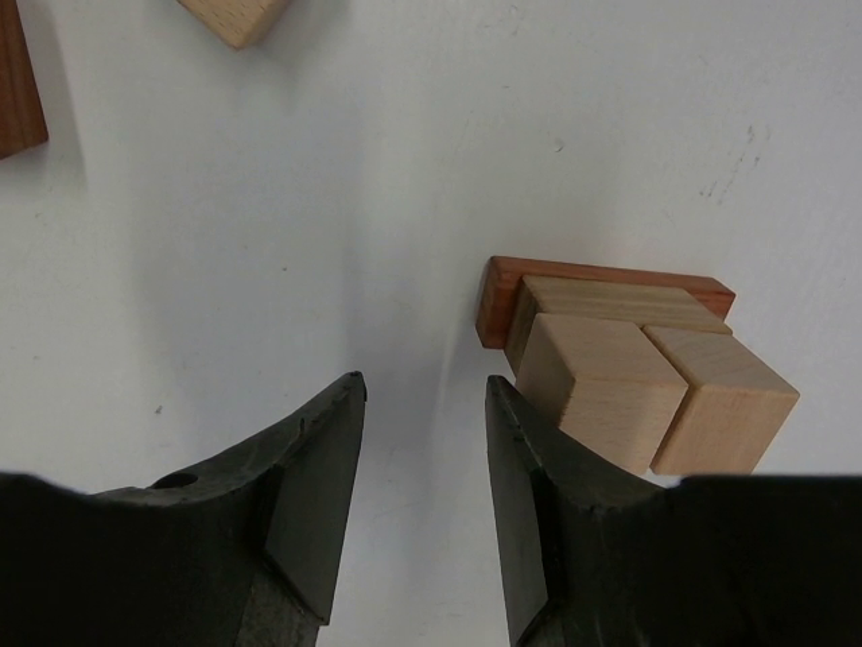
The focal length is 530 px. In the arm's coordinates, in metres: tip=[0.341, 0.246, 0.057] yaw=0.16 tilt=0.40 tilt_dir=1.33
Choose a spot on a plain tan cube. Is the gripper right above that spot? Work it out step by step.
Plain tan cube: at (590, 374)
Spot straight below the gripper: (407, 311)
Gap right in the picture: about 0.036 m
Gap up in the picture: about 0.018 m (measured parallel to the ground, though from here the point appears below the landing spot)
Picture right, in the arm's axes = (cos(yaw), sin(yaw)) = (cos(0.16), sin(0.16)) = (0.987, 0.159)
Picture up, in the arm's axes = (-sin(yaw), cos(yaw)) = (-0.159, 0.987)
Move = gap right * picture right + gap up * picture up = 0.036 * (0.987, 0.159) + 0.018 * (-0.159, 0.987) = (0.033, 0.023) m
Target = tip + move = (0.341, 0.246) + (0.033, 0.023) = (0.374, 0.269) m
Distance to move = sqrt(0.033^2 + 0.023^2) = 0.040 m
Lined up (within 0.02 m)? 0.040 >= 0.02, so no
